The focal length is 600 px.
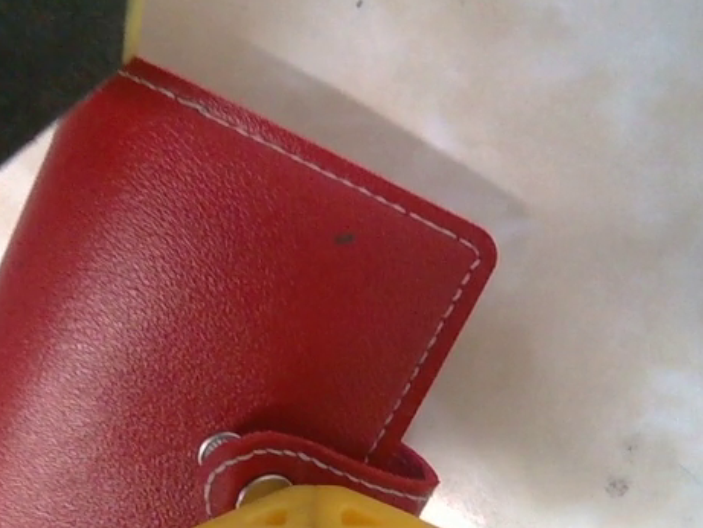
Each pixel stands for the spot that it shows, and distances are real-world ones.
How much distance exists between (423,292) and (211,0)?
0.209 ft

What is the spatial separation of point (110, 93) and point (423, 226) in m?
0.052

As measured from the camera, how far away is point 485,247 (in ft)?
0.322

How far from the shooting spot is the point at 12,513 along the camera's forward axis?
3.77 inches

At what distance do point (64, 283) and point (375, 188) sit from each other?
5.1 centimetres

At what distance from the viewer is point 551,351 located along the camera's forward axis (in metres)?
0.115

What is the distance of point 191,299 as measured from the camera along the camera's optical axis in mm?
93

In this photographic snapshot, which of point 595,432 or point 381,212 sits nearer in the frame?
point 381,212

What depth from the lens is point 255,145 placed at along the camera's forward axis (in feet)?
0.306

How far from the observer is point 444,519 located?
118 millimetres

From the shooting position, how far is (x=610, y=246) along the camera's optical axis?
4.45 inches

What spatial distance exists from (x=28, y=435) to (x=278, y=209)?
0.056 m

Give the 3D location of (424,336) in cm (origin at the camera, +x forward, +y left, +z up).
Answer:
(9.7, -1.2, -1.2)

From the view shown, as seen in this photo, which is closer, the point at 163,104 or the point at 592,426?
the point at 163,104

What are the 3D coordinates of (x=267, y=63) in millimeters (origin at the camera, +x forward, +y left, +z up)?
(108, 15, 36)

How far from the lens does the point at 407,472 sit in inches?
3.92

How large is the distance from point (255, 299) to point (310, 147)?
1.00 inches

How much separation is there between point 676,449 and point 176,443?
0.094 metres

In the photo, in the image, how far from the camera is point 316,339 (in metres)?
0.094

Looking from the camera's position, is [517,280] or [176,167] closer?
[176,167]

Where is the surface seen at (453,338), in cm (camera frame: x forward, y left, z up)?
(9.9, -1.7, -1.2)
